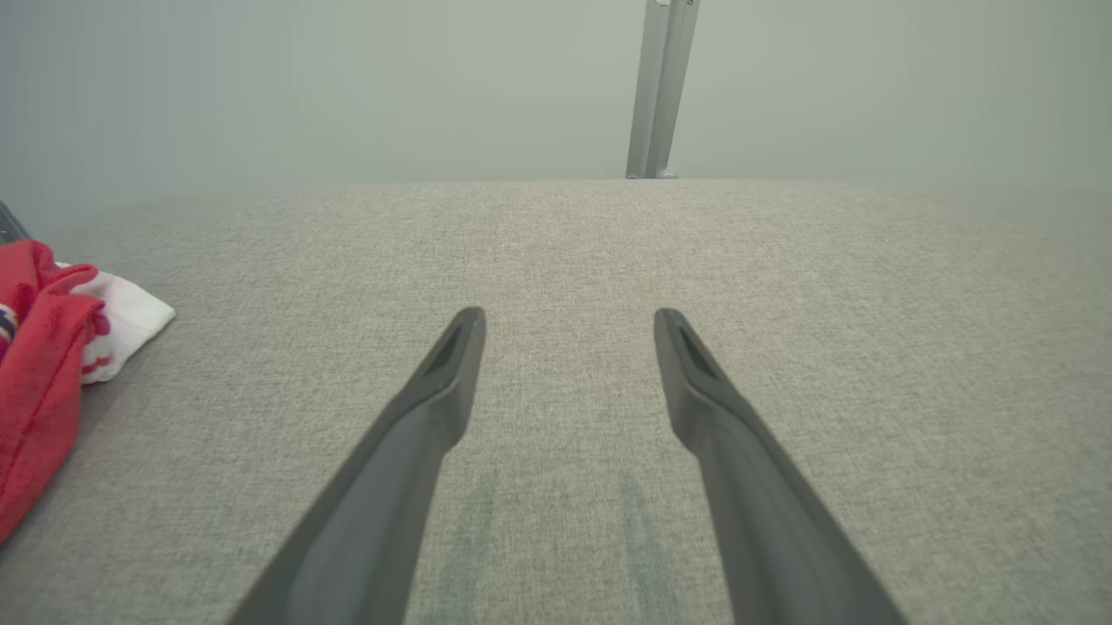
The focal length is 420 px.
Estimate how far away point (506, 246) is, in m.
0.25
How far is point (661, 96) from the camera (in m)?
0.60
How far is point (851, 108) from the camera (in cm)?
63.1
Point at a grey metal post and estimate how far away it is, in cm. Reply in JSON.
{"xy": [659, 88], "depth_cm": 59.4}
